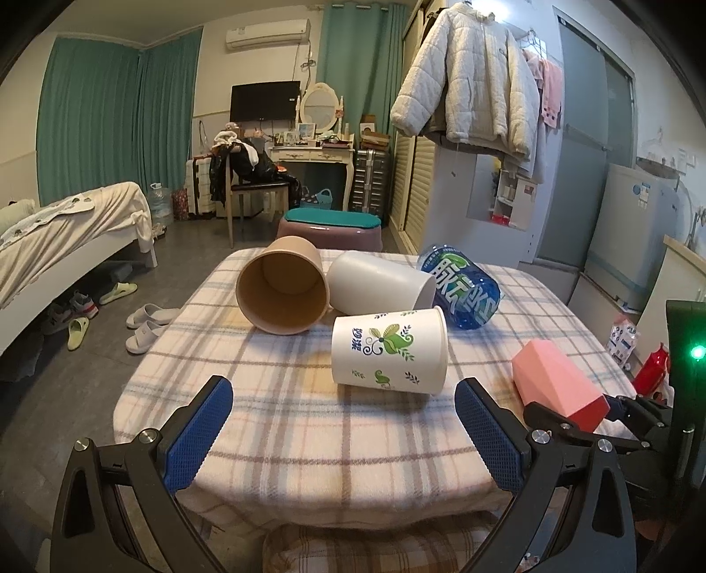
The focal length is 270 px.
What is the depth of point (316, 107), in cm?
212.3
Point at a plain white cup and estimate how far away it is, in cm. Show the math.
Position in the image: (379, 281)
Edges: (328, 284), (434, 278)
Apparent span = √((434 − 328)² + (284 − 278)²) = 106 px
True span ≈ 10.5 cm
Depth = focal length × true span ÷ apparent span = 270 × 10.5 ÷ 106 = 26.7 cm
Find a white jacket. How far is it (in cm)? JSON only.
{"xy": [472, 88], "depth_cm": 72.5}
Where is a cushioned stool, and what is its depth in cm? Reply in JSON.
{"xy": [331, 225], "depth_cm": 77.5}
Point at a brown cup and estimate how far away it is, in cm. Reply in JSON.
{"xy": [283, 292], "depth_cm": 32.1}
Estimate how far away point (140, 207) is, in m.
1.201
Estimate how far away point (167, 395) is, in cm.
18.1
